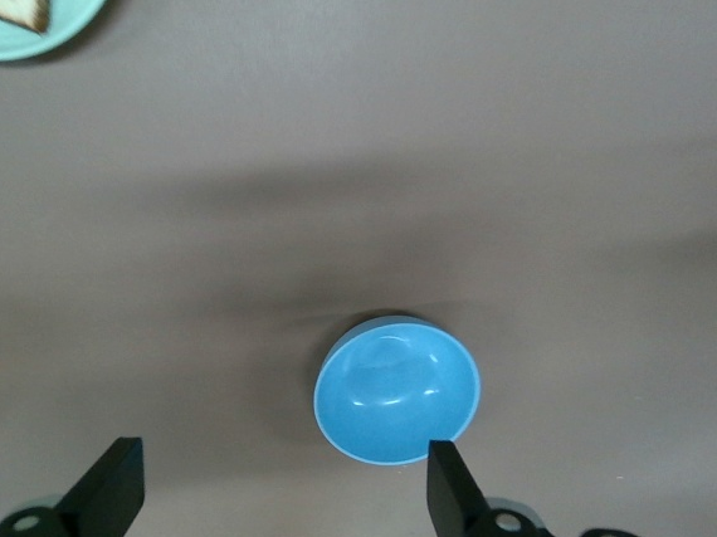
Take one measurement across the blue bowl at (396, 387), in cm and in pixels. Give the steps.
True size ≈ 13.0 cm
Edge pixels: (323, 363), (469, 422)
Size in the image = √((469 − 323)² + (422 − 363)²) = 157 px
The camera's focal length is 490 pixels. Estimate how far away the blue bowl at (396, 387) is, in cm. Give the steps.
Distance = focal length × true size / size in the image = 490 × 13.0 / 157 = 40.6 cm
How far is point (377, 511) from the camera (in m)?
0.497
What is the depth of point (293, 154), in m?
0.370
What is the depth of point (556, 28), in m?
0.350
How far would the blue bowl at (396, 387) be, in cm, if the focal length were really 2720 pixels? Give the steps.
Distance = focal length × true size / size in the image = 2720 × 13.0 / 157 = 225.2 cm
